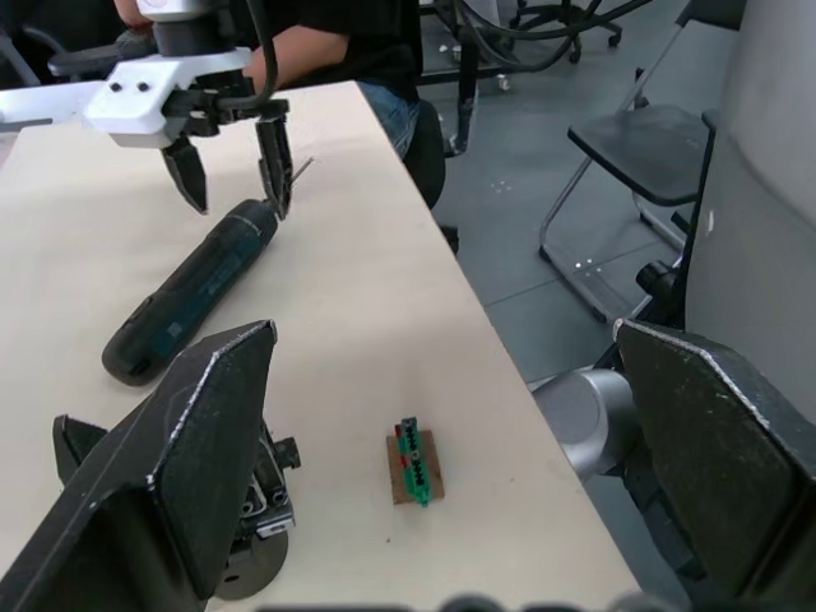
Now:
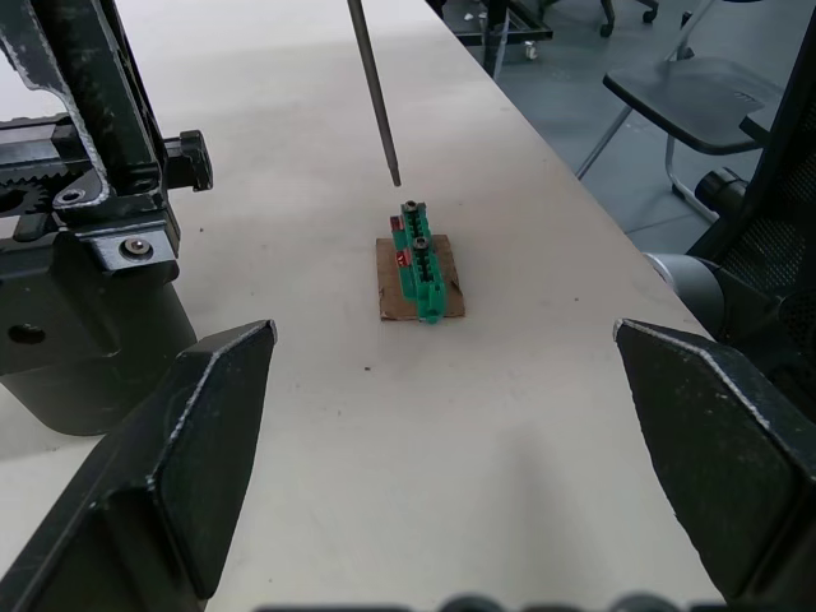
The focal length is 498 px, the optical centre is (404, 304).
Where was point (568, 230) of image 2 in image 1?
[509, 419]
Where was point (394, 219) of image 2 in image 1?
[397, 428]
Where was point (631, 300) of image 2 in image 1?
[546, 477]
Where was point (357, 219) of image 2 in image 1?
[372, 418]
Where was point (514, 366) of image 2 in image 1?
[474, 534]
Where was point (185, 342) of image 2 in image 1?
[284, 538]
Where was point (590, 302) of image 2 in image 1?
[520, 481]
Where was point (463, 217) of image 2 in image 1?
[441, 412]
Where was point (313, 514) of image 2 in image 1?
out of view
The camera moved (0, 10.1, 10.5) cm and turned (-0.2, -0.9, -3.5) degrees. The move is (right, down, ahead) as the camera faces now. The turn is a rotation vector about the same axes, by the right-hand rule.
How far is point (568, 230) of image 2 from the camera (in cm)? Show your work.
In image 1: (509, 419)
Lens distortion: small
With the camera's turn undone = (509, 419) rotated by (0.2, 0.9, 3.5) degrees = (510, 424)
Shift in y = 424 − 230 = 194 px
Pixels from centre = 424 − 304 = 120 px
Depth = (focal length × move down − pixels from centre × move ahead) / shift = (498 × 10.1 − 120 × 10.5) / 194 = (5029.8 − 1260) / 194 = 3769.8 / 194 = 19.4 cm
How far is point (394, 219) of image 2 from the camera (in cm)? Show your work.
In image 1: (397, 428)
Lens distortion: small
With the camera's turn undone = (397, 428) rotated by (0.2, 0.9, 3.5) degrees = (397, 426)
Shift in y = 426 − 219 = 207 px
Pixels from centre = 426 − 304 = 122 px
Depth = (focal length × move down − pixels from centre × move ahead) / shift = (498 × 10.1 − 122 × 10.5) / 207 = (5029.8 − 1281) / 207 = 3748.8 / 207 = 18.1 cm
